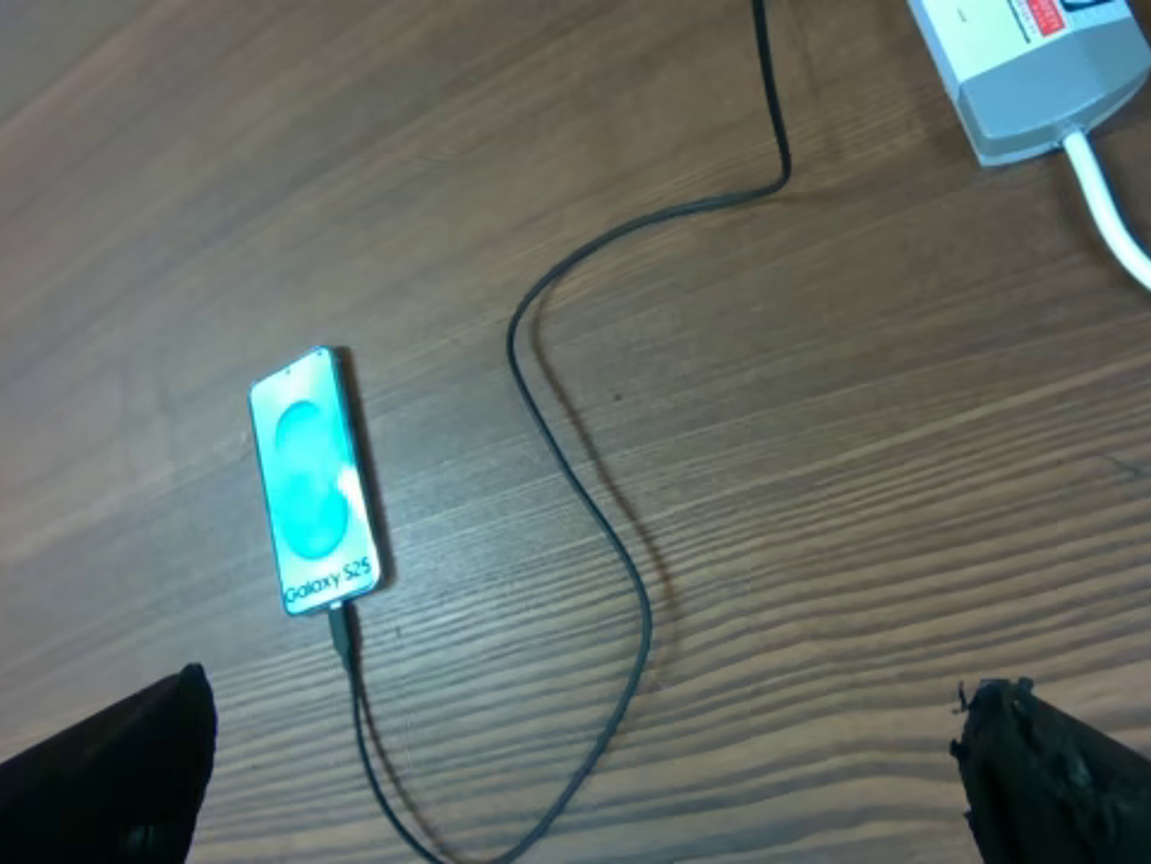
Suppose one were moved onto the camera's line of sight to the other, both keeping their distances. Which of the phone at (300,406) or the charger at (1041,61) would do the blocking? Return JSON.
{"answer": "the charger"}

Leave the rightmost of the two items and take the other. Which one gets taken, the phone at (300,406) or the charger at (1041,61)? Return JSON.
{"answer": "the phone"}

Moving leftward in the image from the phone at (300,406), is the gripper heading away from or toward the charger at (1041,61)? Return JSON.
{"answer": "away from"}

